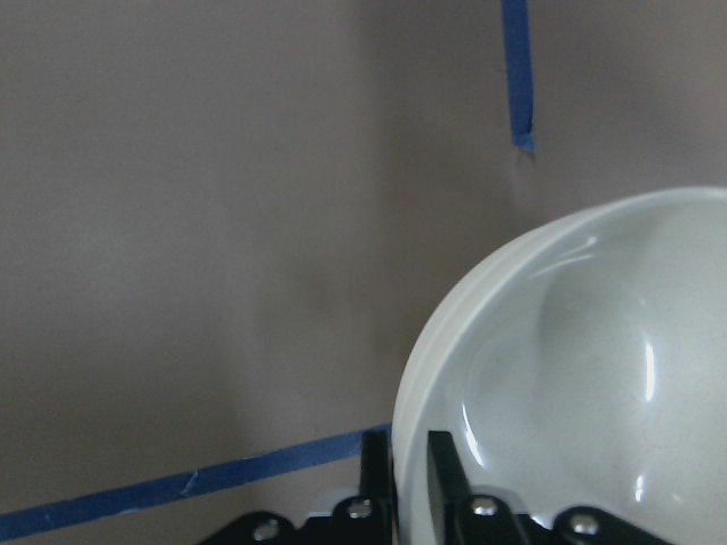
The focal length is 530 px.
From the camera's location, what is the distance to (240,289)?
18.2 centimetres

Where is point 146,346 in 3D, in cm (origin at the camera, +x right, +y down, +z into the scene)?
(-7.3, 2.5, 18.0)

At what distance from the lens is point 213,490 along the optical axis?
0.192 m

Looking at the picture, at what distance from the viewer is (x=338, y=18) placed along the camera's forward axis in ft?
0.567

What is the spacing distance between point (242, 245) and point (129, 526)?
10.9 centimetres

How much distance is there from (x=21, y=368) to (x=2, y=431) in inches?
0.90

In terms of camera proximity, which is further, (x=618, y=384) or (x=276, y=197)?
(x=618, y=384)

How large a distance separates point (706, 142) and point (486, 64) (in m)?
0.097

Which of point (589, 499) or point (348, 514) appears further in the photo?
point (589, 499)

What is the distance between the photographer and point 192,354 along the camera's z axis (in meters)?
0.183

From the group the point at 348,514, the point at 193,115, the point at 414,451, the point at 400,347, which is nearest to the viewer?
the point at 348,514

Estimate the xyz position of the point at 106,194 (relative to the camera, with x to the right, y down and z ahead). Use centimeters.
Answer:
(-8.2, -2.5, 16.9)

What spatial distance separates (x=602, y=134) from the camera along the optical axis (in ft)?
0.649

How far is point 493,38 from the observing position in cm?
18.4

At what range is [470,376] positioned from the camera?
0.196 metres

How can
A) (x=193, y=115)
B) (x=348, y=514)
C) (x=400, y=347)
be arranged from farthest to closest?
1. (x=400, y=347)
2. (x=193, y=115)
3. (x=348, y=514)

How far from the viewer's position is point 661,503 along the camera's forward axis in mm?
198

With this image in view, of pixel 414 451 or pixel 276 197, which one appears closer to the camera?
pixel 414 451

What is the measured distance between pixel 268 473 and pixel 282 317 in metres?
0.060

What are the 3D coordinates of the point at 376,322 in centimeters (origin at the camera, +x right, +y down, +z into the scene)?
(0.5, 1.8, 19.4)

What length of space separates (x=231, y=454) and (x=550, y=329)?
12.7 cm

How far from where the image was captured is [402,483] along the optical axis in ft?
0.449
